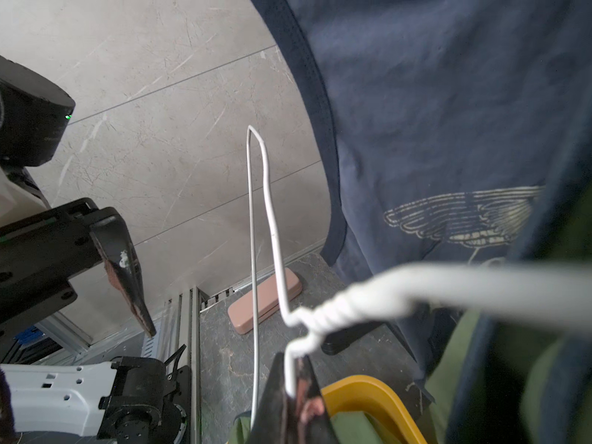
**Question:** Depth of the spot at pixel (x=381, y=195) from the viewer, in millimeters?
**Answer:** 171 millimetres

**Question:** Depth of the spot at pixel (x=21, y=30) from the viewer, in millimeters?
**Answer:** 373 millimetres

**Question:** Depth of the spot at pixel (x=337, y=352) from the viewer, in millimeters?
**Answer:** 415 millimetres

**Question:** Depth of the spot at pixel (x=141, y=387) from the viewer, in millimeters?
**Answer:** 331 millimetres

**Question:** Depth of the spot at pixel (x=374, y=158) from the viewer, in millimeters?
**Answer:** 163 millimetres

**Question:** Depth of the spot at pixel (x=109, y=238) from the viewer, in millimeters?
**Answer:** 177 millimetres

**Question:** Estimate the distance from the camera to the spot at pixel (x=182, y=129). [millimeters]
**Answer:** 501 millimetres

